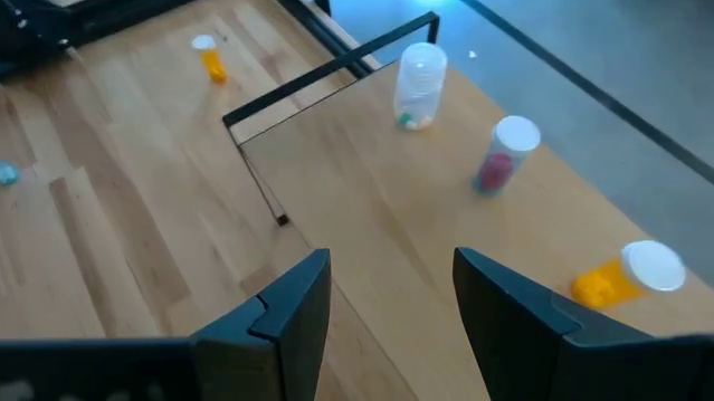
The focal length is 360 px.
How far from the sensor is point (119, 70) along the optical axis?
1.740ft

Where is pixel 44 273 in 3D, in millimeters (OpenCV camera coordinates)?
(-339, 79, 395)

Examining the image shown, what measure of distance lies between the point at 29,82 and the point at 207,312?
0.450m

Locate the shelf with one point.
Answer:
[447, 277]

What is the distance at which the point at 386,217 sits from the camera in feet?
0.854

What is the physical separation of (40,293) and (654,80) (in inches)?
87.77

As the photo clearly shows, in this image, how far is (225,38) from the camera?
22.04 inches

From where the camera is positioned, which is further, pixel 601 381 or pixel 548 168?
pixel 548 168

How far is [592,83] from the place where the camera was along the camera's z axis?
1.647 m

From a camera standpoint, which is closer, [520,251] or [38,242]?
[520,251]

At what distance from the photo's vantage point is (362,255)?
0.247 metres

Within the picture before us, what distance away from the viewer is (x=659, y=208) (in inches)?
53.31

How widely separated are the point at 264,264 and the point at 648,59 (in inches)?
84.10

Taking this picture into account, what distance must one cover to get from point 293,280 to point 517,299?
0.047m

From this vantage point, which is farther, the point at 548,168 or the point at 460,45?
the point at 460,45

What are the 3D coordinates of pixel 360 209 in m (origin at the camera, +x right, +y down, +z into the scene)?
(0.003, 0.006, 0.263)

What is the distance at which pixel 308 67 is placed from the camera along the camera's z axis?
53.0cm

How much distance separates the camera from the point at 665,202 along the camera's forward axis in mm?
1363
